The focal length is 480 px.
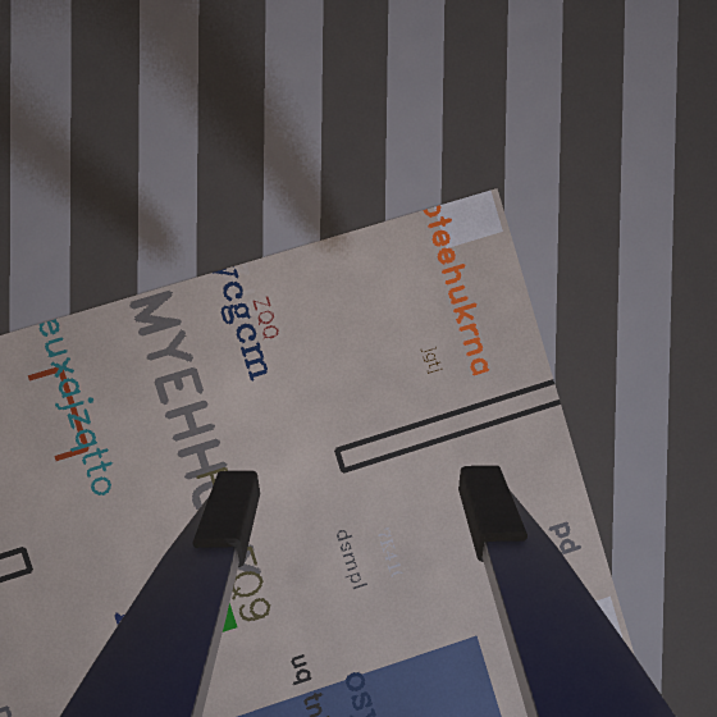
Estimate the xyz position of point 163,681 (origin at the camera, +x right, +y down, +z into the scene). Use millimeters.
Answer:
(-25, 41, 62)

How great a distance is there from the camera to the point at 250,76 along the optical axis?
0.15m

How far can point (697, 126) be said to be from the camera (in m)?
0.15

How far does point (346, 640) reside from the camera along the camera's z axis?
152 mm

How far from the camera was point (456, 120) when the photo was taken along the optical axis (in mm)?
151

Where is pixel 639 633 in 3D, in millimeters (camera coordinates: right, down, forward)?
(91, 89, 157)

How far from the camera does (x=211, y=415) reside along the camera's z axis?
0.15 m

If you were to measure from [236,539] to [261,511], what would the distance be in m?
0.07

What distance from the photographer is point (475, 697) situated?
154mm

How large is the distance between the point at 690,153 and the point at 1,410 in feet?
0.75

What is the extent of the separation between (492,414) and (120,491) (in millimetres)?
117

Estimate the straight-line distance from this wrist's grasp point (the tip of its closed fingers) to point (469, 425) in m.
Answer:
0.07

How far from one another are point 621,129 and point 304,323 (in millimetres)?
118

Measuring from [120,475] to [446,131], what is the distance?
0.15 metres

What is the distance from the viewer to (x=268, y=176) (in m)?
0.15

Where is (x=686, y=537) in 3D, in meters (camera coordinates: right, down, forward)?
(0.106, 0.058, 0.157)

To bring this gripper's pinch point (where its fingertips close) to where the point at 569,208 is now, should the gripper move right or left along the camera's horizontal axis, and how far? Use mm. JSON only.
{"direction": "right", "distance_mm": 66}

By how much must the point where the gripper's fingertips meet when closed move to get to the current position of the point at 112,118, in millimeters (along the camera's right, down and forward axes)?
(-74, -97, 49)

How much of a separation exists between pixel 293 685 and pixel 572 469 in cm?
11.1

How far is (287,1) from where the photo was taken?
0.15 m

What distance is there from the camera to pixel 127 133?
0.479ft
